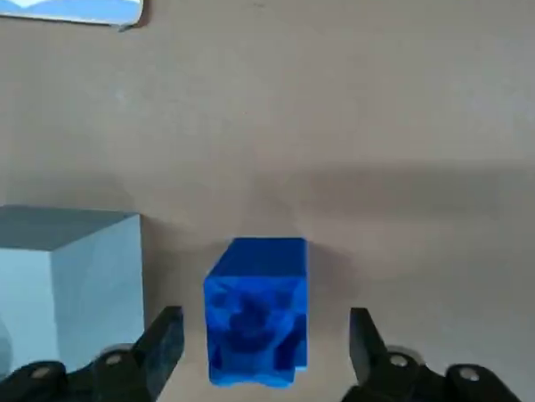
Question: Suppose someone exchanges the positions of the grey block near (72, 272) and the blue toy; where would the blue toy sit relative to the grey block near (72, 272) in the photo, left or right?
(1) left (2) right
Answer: 1

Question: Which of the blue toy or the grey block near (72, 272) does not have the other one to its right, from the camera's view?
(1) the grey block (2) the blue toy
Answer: 2

